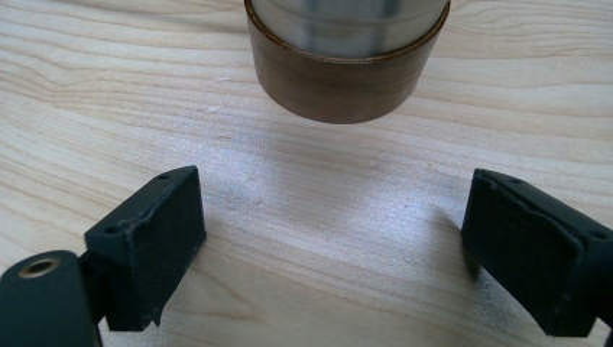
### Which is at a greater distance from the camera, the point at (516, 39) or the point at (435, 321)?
the point at (516, 39)

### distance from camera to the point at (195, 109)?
about 0.122 meters

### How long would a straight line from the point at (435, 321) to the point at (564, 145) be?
about 0.084 meters

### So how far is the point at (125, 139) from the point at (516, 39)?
about 0.171 meters

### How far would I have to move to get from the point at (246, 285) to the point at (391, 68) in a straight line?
about 0.079 meters

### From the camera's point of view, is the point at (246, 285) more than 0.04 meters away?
yes

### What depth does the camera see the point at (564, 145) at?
about 0.116 meters

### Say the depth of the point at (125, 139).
about 0.116 meters

